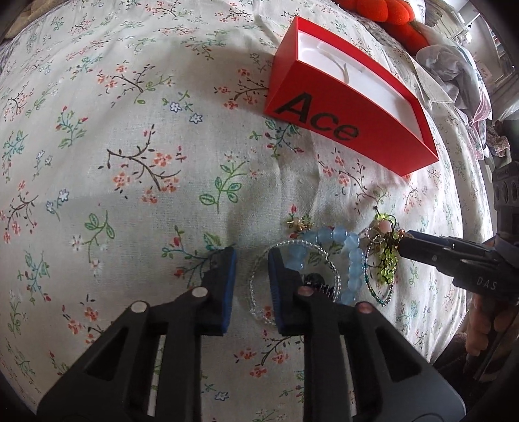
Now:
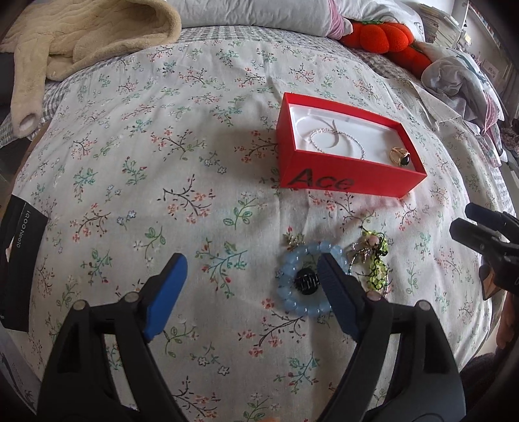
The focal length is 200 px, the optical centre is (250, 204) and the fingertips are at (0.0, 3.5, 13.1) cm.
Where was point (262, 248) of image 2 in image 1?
[257, 239]
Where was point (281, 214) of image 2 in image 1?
[283, 188]
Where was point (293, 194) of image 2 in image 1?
[297, 158]
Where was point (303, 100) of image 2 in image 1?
[312, 29]
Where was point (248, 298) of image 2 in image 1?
[243, 309]
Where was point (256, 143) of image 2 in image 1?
[244, 84]
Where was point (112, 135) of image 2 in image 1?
[51, 81]
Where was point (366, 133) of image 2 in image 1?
[378, 91]
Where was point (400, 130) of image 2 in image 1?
[410, 97]
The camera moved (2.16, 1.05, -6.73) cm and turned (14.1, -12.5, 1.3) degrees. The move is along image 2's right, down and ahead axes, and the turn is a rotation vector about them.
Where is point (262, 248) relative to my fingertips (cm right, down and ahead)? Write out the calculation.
Match in image 1: (257, 239)
Lens distortion: small
Without the rotation = (257, 239) rotated by (-14.1, 12.5, -1.3) degrees = (306, 295)
Disparity in y = 295 − 248 = 47 px
Pixels from centre = 295 − 204 = 91 px
Depth = (focal length × move down − pixels from centre × move ahead) / disparity = (200 × 1.05 − 91 × (-6.73)) / 47 = (210 − (-612.43)) / 47 = 822.43 / 47 = 17.5 cm
Right of the camera = (x − centre x) × depth / focal length = (262 − 250) × 17.5 / 200 = 1.1 cm
Down from the camera = (y − centre y) × depth / focal length = (248 − 204) × 17.5 / 200 = 3.9 cm
From the fingertips = (right, down, depth) − fingertips = (1.1, 3.9, 17.5) − (0.0, 3.5, 13.1) = (1.1, 0.4, 4.4) cm
If I closed now, would that point be between the fingertips? no
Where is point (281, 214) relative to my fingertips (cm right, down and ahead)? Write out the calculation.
Match in image 1: (283, 188)
Lens distortion: small
Without the rotation = (283, 188) rotated by (-14.1, 12.5, -1.3) degrees = (331, 237)
Disparity in x = 331 − 281 = 50 px
Pixels from centre = 331 − 250 = 81 px
Depth = (focal length × move right − pixels from centre × move ahead) / disparity = (200 × 2.16 − 81 × (-6.73)) / 50 = (432 − (-545.13)) / 50 = 977.13 / 50 = 19.5 cm
Right of the camera = (x − centre x) × depth / focal length = (281 − 250) × 19.5 / 200 = 3.0 cm
Down from the camera = (y − centre y) × depth / focal length = (214 − 204) × 19.5 / 200 = 1.0 cm
From the fingertips = (right, down, depth) − fingertips = (3.0, 1.0, 19.5) − (0.0, 3.5, 13.1) = (3.0, -2.5, 6.4) cm
If I closed now, would that point be between the fingertips? no
